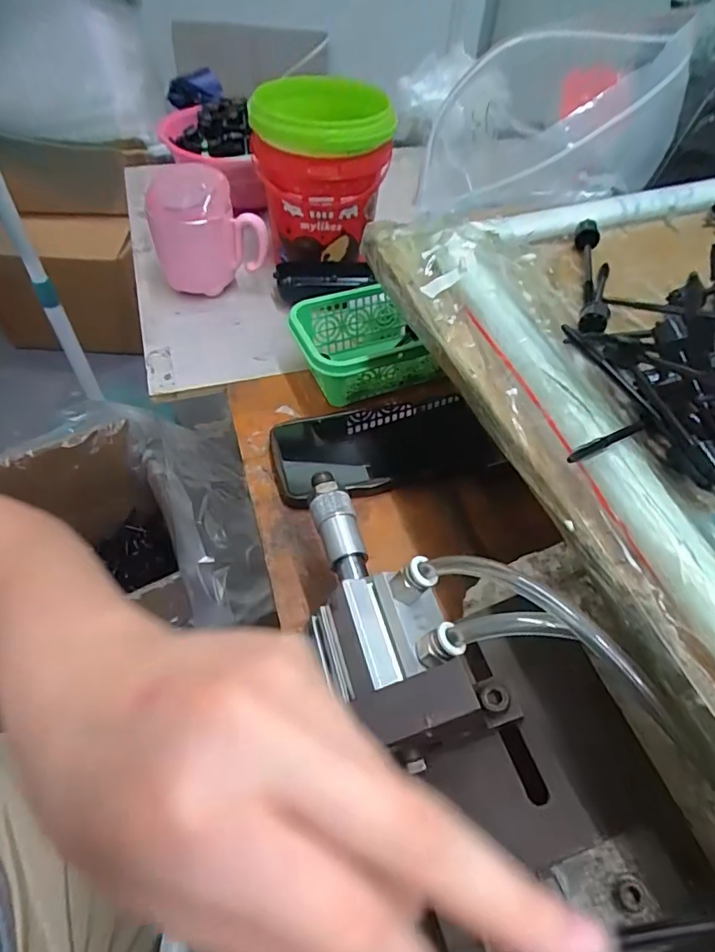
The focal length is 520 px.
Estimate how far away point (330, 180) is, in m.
0.459
